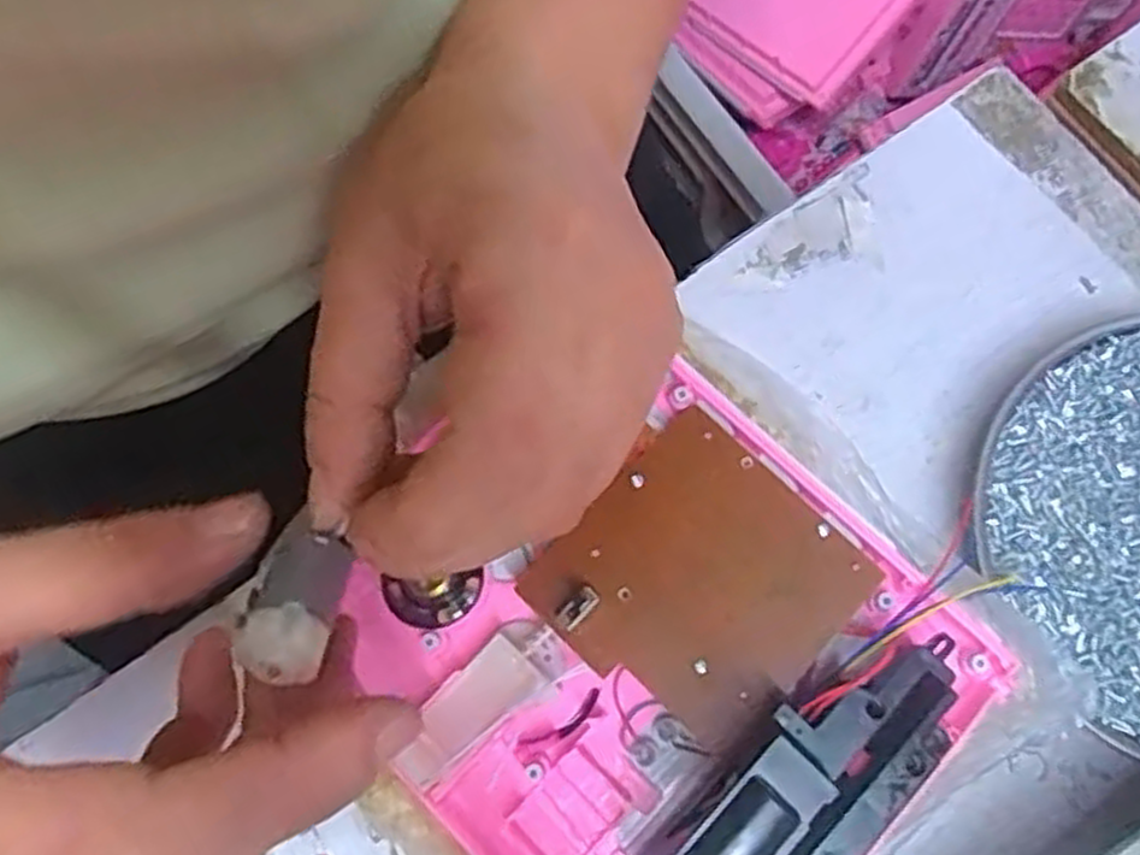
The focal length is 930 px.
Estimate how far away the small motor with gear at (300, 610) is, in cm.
18.5
